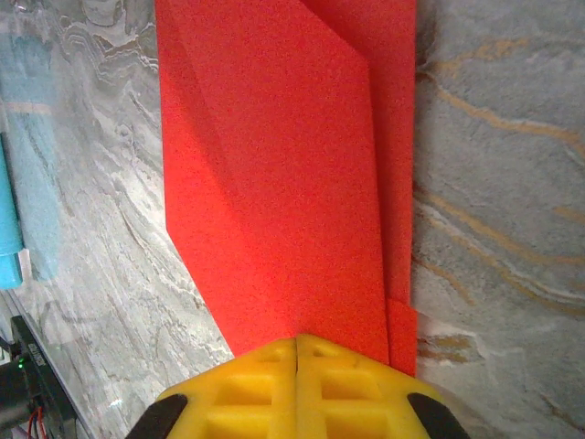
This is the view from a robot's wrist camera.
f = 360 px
Query: How far is point (98, 333) from me, looking through this camera in cm? Leave out the unit.
Result: 22.3
Query: Estimate the distance from the camera to point (307, 168). In cm, please. Leave out the unit.
Result: 8.3
Query: What's the spatial distance between point (403, 115) and point (332, 58) in cm? Leave out the unit.
Result: 2.1
Query: Tell me the distance between point (217, 203) and point (98, 333). In cm, please. Leave out the unit.
Result: 16.8
